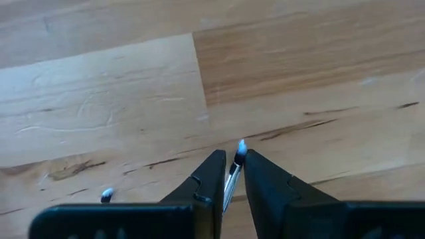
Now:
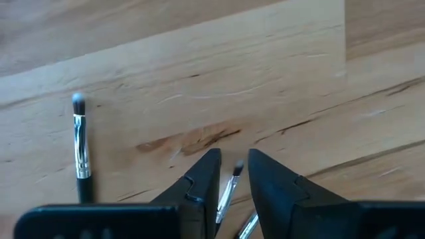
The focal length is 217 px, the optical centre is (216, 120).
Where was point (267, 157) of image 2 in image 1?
on the gripper
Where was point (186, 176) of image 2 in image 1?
on the gripper
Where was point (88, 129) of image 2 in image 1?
out of view
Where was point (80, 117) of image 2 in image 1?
out of view
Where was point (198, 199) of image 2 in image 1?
on the gripper
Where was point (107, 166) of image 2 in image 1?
out of view
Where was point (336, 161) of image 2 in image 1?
out of view
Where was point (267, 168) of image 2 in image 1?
on the gripper
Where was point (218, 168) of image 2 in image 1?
on the gripper
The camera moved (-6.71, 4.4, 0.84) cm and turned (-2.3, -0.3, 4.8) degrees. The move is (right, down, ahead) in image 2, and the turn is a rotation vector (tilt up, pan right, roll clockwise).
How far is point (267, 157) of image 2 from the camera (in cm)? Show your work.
Same point in image 1: it moves with the camera, so can't triangulate
Estimated depth ≈ 9.3 cm
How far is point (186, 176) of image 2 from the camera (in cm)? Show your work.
Same point in image 1: it moves with the camera, so can't triangulate
Estimated depth ≈ 7.4 cm
